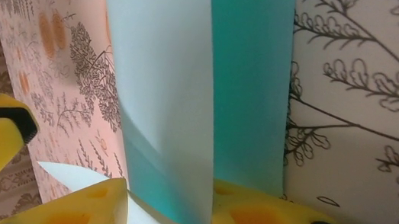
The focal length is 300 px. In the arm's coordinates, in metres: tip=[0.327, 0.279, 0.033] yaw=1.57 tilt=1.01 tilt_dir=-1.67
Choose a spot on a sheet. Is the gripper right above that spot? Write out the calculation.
Sheet: pixel (162, 8)
Spot straight below the gripper: (160, 190)
Gap right in the image ≈ 0.010 m
Gap up in the image ≈ 0.057 m
Image right, in the arm's axes = (cos(yaw), sin(yaw)) = (cos(1.57), sin(1.57)) = (0.001, 1.000)
Image up, in the arm's axes = (-sin(yaw), cos(yaw)) = (-1.000, 0.001)
Move = gap right × image right + gap up × image up = 0.010 × (0.001, 1.000) + 0.057 × (-1.000, 0.001) = (-0.057, 0.010) m
Target = tip + move = (0.327, 0.279) + (-0.057, 0.010) = (0.270, 0.289) m
Length of the move = √((-0.057)² + 0.010²) = 0.058 m
Lined up (within 0.02 m)? 0.058 ≥ 0.02, so no
